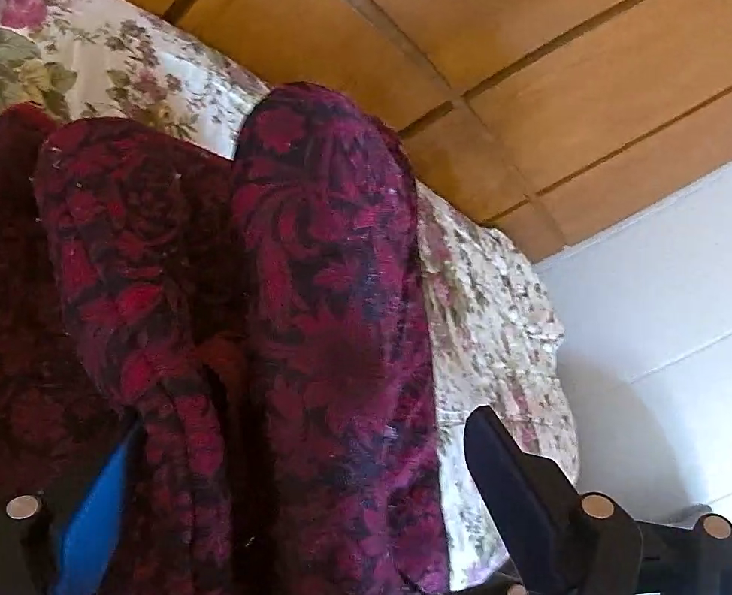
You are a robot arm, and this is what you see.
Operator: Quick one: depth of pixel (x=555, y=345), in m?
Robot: 1.06
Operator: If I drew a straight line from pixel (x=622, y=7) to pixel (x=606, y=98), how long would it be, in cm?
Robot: 20
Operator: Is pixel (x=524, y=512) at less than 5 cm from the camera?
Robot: no
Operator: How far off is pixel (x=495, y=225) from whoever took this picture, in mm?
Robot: 1008
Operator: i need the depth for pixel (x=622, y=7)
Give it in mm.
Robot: 486
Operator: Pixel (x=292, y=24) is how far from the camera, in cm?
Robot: 45
